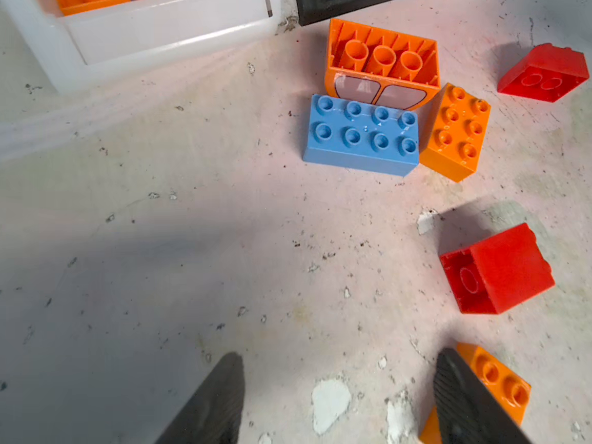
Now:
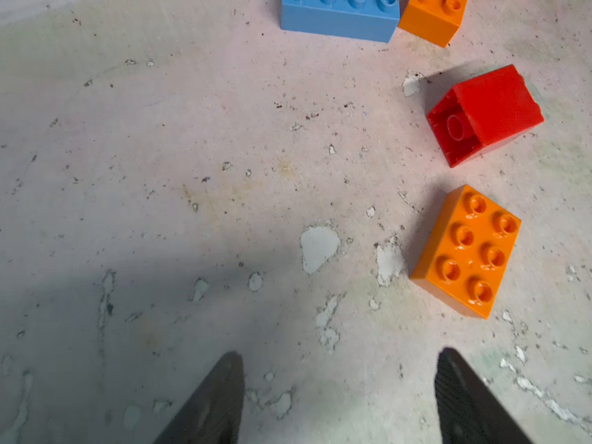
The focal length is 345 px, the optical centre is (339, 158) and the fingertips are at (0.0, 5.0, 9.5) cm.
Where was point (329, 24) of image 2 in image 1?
[350, 162]
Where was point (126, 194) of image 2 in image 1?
[140, 343]
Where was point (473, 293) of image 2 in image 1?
out of view
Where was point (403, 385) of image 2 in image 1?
out of view
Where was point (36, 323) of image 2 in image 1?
out of view
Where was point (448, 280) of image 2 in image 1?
out of view
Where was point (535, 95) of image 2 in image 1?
[544, 238]
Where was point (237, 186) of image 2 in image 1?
[251, 334]
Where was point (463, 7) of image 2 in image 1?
[478, 154]
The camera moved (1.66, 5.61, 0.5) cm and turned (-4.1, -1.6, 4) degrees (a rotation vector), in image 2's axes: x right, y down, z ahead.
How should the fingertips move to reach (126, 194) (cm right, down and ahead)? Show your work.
In image 1: (140, 343)
Lens distortion: small
Corrected for the turn = (140, 343) rotated by (4.1, 1.6, -4) degrees = (171, 322)
Shift in y = 322 - 194 = 128 px
Pixels from centre = 322 - 158 = 164 px
Depth = (focal length * move down - pixels from centre * move ahead) / shift = (345 * 5.61 - 164 * 0.5) / 128 = (1935.45 - 82) / 128 = 1853.45 / 128 = 14.5 cm
Right of the camera = (x - centre x) * depth / focal length = (126 - 339) * 14.5 / 345 = -9.0 cm
Down from the camera = (y - centre y) * depth / focal length = (194 - 158) * 14.5 / 345 = 1.5 cm
Offset = (right, down, depth) - fingertips = (-9.0, 1.5, 14.5) - (0.0, 5.0, 9.5) = (-9.0, -3.5, 5.0) cm
Would closing now pinch that exact spot? no
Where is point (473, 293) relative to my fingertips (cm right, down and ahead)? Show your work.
In image 1: out of view, so can't triangulate
Estimated depth: about 14.7 cm
Right of the camera: about 5.7 cm
Down from the camera: about 5.3 cm
Offset = (right, down, depth) - fingertips = (5.7, 5.3, 14.7) - (0.0, 5.0, 9.5) = (5.7, 0.3, 5.2) cm
Would closing now pinch that exact spot? no
